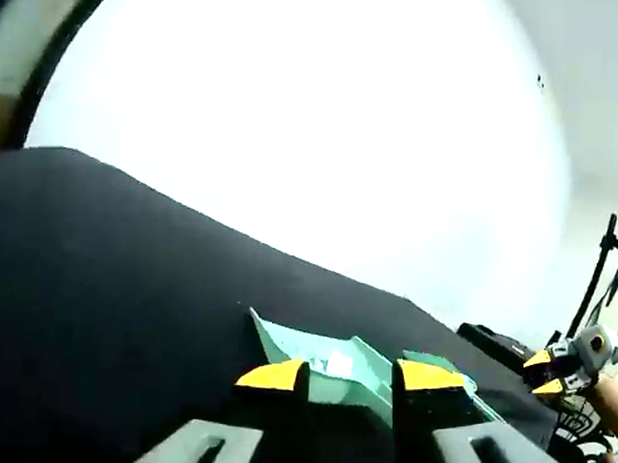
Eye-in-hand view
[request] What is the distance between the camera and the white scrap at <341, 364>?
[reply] Close to 10.1in.
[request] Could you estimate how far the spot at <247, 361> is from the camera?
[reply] The depth is 7.3in.
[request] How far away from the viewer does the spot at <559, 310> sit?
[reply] It's about 54.9in away.
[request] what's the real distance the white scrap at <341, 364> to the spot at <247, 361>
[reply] I'd say 4.6in.
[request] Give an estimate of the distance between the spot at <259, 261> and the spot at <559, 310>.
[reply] Roughly 94.2in in a straight line.
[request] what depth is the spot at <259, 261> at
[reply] Maybe 19.3in.
